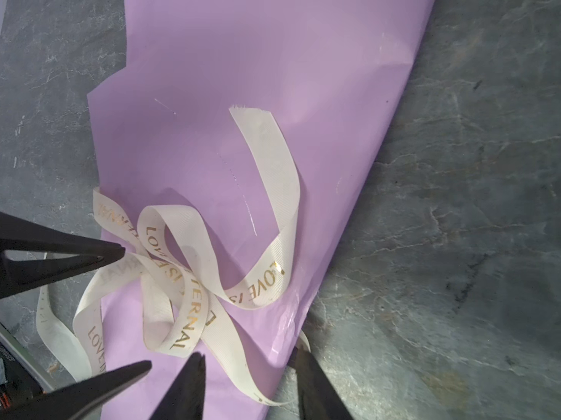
Where should a robot be, left or right of the cream ribbon @ (193,316), to push it away from the side edge of the picture it's nearest? -> left
Compared with panning right, does panning the camera left carry more or less chance of the cream ribbon @ (193,316) blocking the middle of the view? -> more
